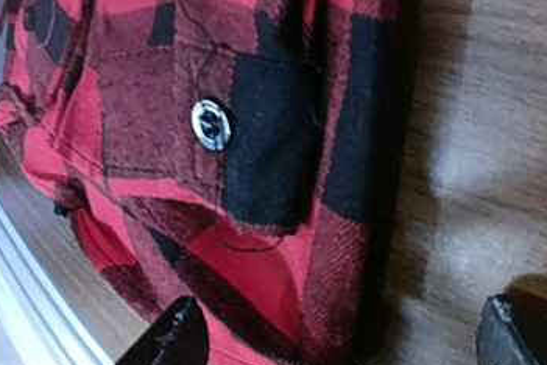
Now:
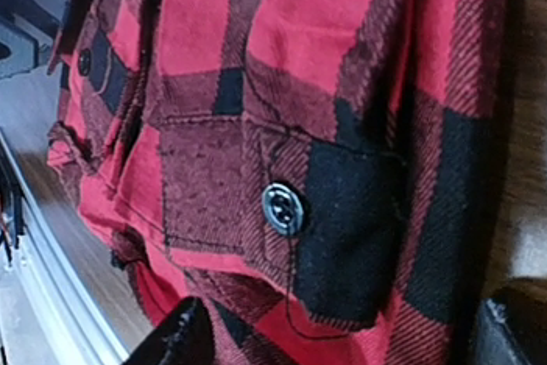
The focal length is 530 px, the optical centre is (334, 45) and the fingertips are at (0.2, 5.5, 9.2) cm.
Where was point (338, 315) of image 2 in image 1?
[262, 221]
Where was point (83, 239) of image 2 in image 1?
[30, 204]
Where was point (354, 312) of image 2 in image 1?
[276, 217]
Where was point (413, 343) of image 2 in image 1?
[332, 245]
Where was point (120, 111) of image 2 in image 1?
[63, 60]
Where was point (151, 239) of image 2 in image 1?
[91, 177]
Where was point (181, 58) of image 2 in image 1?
out of view
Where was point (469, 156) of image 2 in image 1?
[375, 55]
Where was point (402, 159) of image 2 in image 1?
[317, 66]
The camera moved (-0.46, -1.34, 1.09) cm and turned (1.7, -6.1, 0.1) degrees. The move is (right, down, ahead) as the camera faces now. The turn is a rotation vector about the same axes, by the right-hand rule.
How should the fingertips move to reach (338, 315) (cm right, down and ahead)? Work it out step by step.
Same point in image 1: (262, 221)
Lens distortion: too large to triangulate
Depth by eye ≈ 9.6 cm
Right of the camera ≈ 0.1 cm
Down from the camera ≈ 5.4 cm
Offset = (right, down, depth) - fingertips = (0.1, 5.4, 9.6) - (0.2, 5.5, 9.2) = (-0.1, -0.1, 0.4) cm
Is that point where the fingertips would close? yes
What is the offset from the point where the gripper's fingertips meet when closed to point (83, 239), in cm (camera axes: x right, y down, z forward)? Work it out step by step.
Same point in image 1: (30, 204)
Lens distortion: too large to triangulate
Depth by eye ≈ 27.9 cm
Right of the camera ≈ -15.1 cm
Down from the camera ≈ 11.7 cm
Offset = (right, down, depth) - fingertips = (-15.1, 11.7, 27.9) - (0.2, 5.5, 9.2) = (-15.3, 6.2, 18.7) cm
Is that point where the fingertips would close? no
